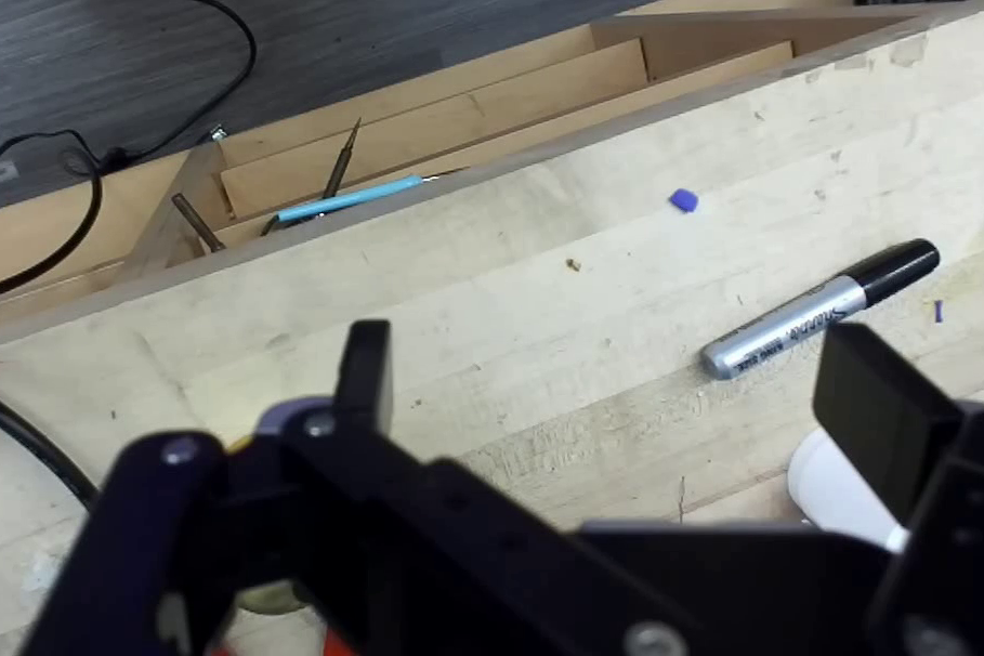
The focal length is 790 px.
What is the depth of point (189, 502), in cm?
9.6
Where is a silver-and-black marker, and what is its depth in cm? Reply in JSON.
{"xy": [883, 273], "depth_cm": 42.9}
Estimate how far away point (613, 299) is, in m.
0.41
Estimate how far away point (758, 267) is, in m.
0.43
